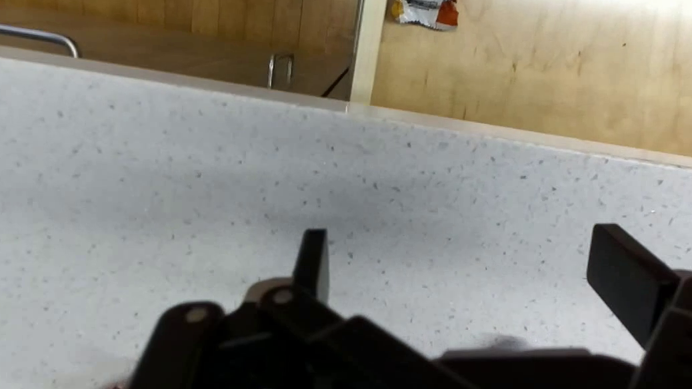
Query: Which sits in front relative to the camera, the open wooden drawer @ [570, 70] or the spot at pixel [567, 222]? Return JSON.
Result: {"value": "spot at pixel [567, 222]"}
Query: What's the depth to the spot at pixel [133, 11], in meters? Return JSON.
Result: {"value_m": 1.055}
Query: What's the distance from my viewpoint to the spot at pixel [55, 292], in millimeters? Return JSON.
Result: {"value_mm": 277}
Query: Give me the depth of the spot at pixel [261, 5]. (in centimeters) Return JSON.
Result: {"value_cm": 102.7}
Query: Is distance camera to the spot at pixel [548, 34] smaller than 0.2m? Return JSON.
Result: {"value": false}
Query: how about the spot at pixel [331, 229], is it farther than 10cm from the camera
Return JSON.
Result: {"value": true}
